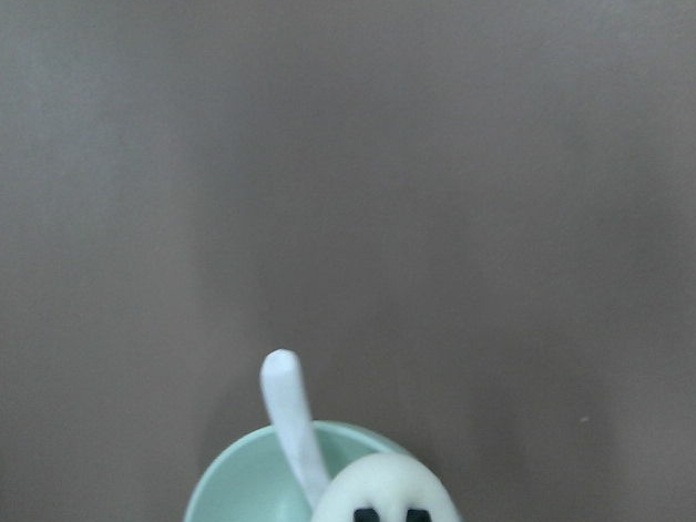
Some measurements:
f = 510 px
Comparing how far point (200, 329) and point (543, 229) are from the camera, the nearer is point (543, 229).
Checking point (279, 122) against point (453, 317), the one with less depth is point (453, 317).
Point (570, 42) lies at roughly 245 mm from the camera.
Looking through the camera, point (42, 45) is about 359 mm away.
